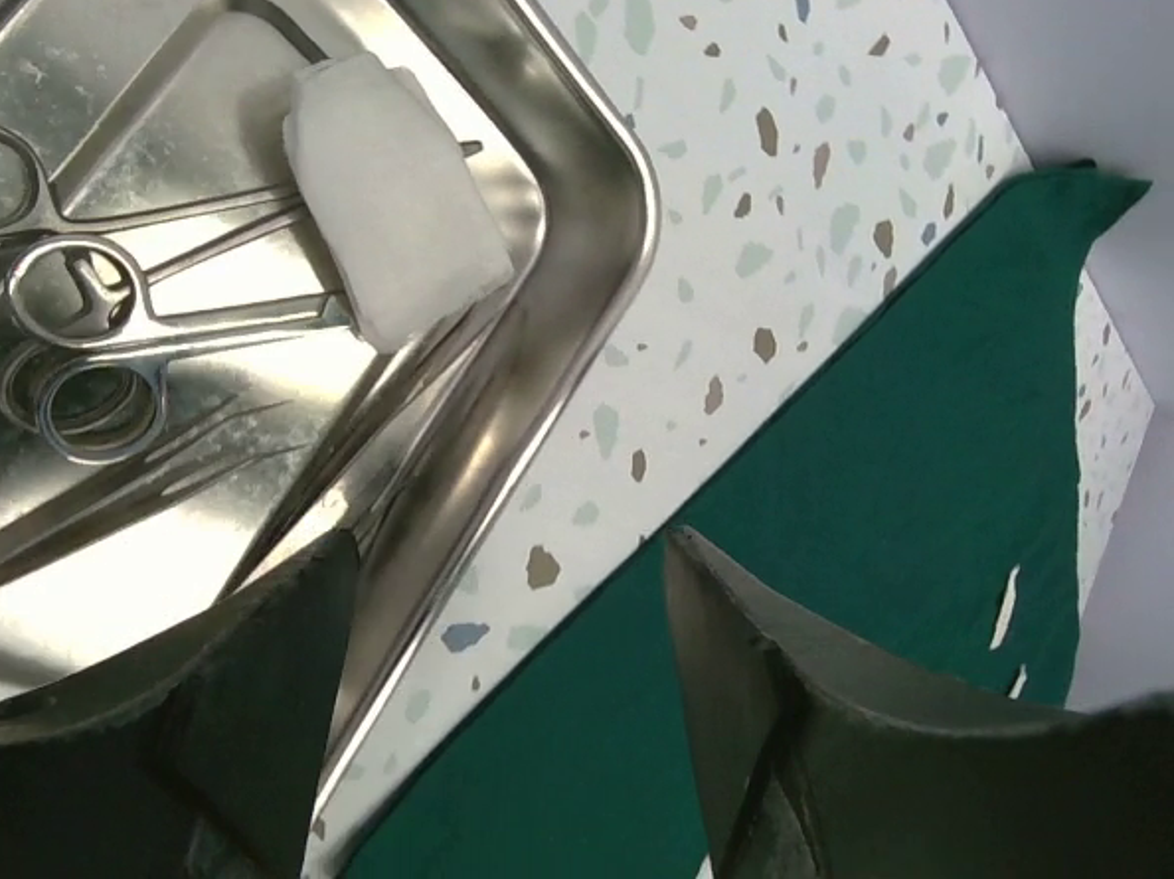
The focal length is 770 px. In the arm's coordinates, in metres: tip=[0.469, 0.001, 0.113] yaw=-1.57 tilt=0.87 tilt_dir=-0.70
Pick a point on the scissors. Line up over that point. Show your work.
Scissors: at (87, 326)
Spot straight below the gripper: (318, 437)
Gap right in the picture ≈ -0.055 m
Gap up in the picture ≈ 0.036 m
Picture right, in the arm's axes = (cos(yaw), sin(yaw)) = (cos(-1.57), sin(-1.57)) = (0.001, -1.000)
Picture up, in the arm's axes = (-sin(yaw), cos(yaw)) = (1.000, 0.001)
Move = gap right × picture right + gap up × picture up = -0.055 × (0.001, -1.000) + 0.036 × (1.000, 0.001) = (0.036, 0.055) m
Target = tip + move = (0.469, 0.001) + (0.036, 0.055) = (0.505, 0.056) m
Distance to move = √(0.036² + 0.055²) = 0.066 m
Already lined up (within 0.02 m)? 0.066 ≥ 0.02, so no
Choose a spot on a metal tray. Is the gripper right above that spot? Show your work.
Metal tray: at (572, 170)
Spot straight below the gripper: (318, 437)
Gap right in the picture ≈ 0.078 m
Gap up in the picture ≈ 0.078 m
Picture right, in the arm's axes = (cos(yaw), sin(yaw)) = (cos(-1.57), sin(-1.57)) = (0.001, -1.000)
Picture up, in the arm's axes = (-sin(yaw), cos(yaw)) = (1.000, 0.001)
Move = gap right × picture right + gap up × picture up = 0.078 × (0.001, -1.000) + 0.078 × (1.000, 0.001) = (0.078, -0.078) m
Target = tip + move = (0.469, 0.001) + (0.078, -0.078) = (0.547, -0.077) m
Distance to move = √(0.078² + (-0.078)²) = 0.110 m
Lined up (within 0.02 m)? 0.110 ≥ 0.02, so no
